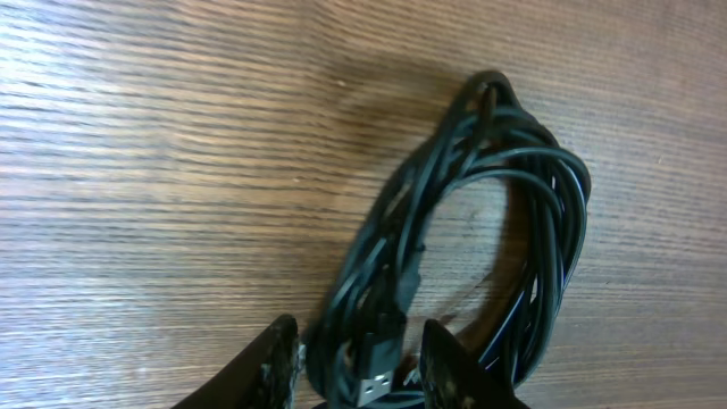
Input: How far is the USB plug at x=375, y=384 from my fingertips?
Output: 0.026 meters.
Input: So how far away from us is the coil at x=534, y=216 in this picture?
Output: 0.136 meters.
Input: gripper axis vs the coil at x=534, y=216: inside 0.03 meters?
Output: Nope.
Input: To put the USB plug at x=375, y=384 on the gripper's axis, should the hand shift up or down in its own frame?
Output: Down.
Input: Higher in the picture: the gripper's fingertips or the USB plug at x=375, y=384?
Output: The gripper's fingertips.
